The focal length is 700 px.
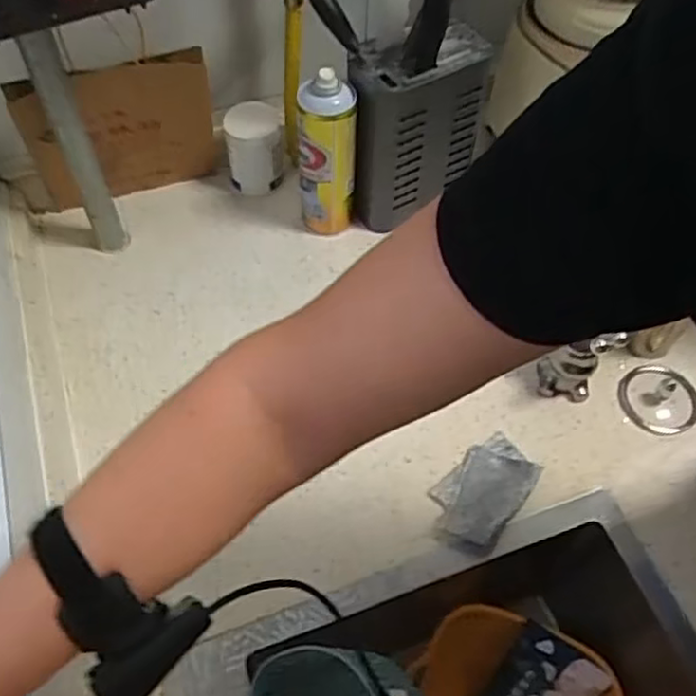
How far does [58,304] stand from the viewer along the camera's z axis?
78.2 centimetres

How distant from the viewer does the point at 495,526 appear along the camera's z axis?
64.5 cm

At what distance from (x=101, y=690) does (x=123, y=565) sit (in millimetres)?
74

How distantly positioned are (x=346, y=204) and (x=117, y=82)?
28.0cm

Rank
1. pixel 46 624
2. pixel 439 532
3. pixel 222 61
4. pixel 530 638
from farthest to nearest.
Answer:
pixel 222 61
pixel 530 638
pixel 439 532
pixel 46 624

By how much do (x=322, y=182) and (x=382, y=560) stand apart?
1.323 feet

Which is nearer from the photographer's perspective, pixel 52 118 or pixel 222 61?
pixel 52 118

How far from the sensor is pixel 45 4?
0.507 meters

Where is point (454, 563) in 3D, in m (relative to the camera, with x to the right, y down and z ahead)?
(0.097, 0.197, 0.653)

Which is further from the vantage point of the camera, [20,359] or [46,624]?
[20,359]

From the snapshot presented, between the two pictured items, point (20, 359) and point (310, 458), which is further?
point (20, 359)

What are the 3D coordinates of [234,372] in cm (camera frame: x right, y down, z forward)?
(-5.9, 1.3, 36.6)

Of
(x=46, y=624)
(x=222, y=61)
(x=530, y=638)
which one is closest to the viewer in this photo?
(x=46, y=624)

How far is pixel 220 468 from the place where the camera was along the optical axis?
14.26 inches

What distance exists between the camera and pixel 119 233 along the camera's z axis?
82.9 cm

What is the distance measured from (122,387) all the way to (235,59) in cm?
40.8

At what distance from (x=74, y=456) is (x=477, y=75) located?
0.562 meters

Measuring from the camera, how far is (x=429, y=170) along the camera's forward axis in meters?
0.811

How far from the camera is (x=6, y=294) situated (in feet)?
2.320

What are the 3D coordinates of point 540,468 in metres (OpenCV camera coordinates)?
(0.185, 0.116, 0.683)

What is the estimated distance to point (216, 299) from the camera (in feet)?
2.663

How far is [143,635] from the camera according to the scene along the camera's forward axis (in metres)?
0.387

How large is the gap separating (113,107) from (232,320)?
26.5cm
